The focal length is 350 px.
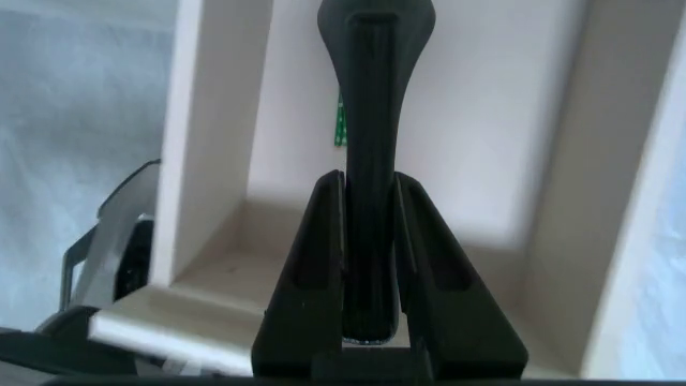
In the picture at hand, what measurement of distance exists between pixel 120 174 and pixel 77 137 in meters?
0.14

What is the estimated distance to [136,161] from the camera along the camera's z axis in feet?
2.69

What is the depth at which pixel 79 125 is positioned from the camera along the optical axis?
32.74 inches

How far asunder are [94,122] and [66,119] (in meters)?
0.08

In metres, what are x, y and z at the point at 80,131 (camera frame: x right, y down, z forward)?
(-0.628, -0.153, 0.833)

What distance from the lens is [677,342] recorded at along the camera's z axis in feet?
2.01

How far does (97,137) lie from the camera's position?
0.83 m

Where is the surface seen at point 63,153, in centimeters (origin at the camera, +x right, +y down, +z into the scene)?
(-68.3, -10.1, 85.0)

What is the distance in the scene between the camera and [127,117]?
31.86 inches

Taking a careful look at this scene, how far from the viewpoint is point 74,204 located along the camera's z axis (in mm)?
876

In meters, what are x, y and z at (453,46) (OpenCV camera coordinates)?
(0.097, -0.127, 0.298)

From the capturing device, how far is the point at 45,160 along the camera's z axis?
86.0 cm

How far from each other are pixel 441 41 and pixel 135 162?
776mm

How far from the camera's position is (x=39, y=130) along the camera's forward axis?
850 mm

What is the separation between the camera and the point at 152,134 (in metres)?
0.80
